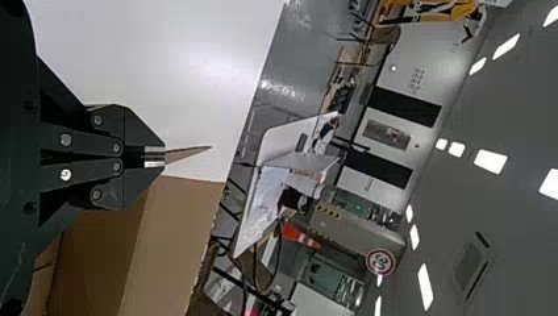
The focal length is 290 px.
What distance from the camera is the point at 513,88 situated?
478.5 centimetres

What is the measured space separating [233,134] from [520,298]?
3278 mm

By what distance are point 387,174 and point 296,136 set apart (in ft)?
30.59

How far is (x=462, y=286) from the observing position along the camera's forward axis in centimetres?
358.6

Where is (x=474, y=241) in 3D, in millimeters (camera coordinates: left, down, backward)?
(-2592, 1127, -3749)

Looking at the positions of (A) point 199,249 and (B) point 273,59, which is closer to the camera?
(A) point 199,249

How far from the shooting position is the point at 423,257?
572.9cm

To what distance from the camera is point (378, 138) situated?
9.94 meters

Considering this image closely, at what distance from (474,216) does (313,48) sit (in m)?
3.42

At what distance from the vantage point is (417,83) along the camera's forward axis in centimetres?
925.1

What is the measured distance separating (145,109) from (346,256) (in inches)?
470.35

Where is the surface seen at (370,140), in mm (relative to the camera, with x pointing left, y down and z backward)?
(-3219, -592, -10060)

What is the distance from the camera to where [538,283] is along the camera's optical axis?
7.931ft

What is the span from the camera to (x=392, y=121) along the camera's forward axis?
968.3 cm

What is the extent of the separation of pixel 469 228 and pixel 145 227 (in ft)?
16.54

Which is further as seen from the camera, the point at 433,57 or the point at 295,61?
the point at 433,57

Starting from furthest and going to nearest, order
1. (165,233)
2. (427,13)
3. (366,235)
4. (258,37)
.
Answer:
(366,235) → (427,13) → (258,37) → (165,233)

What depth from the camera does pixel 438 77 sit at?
896.9 centimetres

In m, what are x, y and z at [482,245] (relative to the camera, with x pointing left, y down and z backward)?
(-2.541, 1.111, -3.531)

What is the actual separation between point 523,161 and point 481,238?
110.8 centimetres

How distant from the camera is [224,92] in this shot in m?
0.51

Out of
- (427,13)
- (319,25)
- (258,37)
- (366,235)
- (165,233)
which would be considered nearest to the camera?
(165,233)

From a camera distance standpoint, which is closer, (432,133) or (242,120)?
(242,120)
